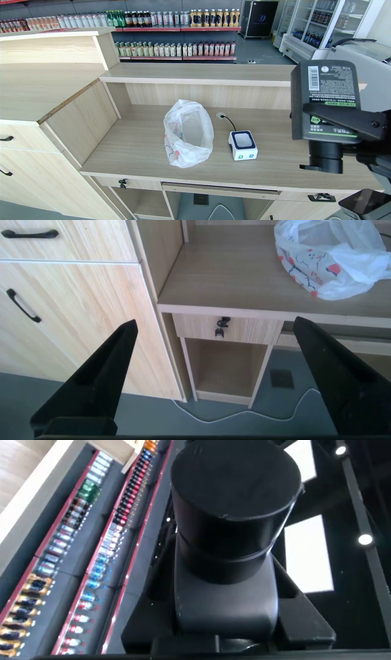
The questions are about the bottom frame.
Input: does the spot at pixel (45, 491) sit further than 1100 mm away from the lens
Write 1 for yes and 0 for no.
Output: 0
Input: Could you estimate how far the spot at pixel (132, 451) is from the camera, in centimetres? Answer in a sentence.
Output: In this image, the depth of the spot at pixel (132, 451) is roughly 80.1 cm.
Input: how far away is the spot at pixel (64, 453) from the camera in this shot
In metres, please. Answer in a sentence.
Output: The spot at pixel (64, 453) sits 0.470 m from the camera.
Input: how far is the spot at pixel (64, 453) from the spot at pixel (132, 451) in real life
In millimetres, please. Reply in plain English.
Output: Straight-line distance, the spot at pixel (132, 451) to the spot at pixel (64, 453): 374 mm.
